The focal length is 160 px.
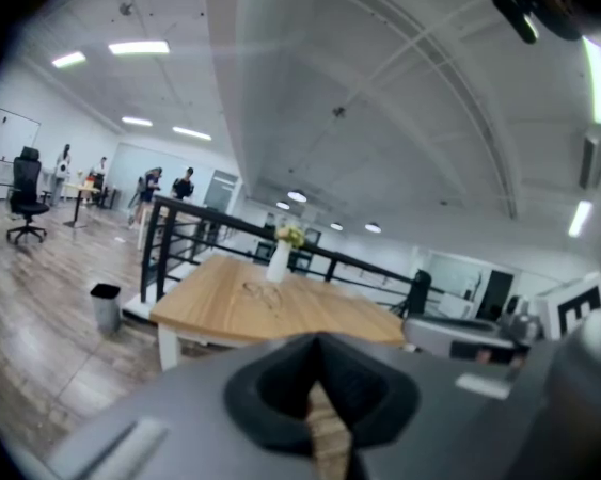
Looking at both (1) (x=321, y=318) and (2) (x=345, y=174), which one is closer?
(1) (x=321, y=318)

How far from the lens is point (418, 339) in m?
0.11

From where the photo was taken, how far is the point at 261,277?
34.24 inches

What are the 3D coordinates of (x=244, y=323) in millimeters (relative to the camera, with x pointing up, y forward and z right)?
(-239, 419, -163)

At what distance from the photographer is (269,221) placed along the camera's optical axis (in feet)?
22.57

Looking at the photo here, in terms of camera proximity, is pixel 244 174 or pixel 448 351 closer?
pixel 448 351

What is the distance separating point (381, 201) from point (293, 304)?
542.6 cm

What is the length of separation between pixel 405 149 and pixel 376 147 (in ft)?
2.00

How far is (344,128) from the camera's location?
2.83 m

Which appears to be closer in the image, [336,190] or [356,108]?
[356,108]

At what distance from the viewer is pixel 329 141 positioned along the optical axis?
131.47 inches

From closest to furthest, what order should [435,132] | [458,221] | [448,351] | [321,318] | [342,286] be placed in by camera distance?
[448,351], [321,318], [342,286], [435,132], [458,221]

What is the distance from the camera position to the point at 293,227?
0.85 m

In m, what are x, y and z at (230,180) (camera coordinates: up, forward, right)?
(1.895, 4.845, -2.241)

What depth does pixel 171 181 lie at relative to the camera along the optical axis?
4.07 m

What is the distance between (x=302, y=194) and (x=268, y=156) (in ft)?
5.07

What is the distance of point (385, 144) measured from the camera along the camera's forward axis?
111.09 inches

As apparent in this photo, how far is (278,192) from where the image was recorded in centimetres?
644.6

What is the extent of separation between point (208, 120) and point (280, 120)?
6.324 feet

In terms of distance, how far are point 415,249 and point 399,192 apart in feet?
8.62

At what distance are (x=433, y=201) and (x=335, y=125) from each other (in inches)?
135.95

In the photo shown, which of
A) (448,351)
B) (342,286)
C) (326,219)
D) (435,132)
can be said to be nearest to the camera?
(448,351)

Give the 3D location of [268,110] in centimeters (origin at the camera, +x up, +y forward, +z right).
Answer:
(215.2, 229.6, -55.7)
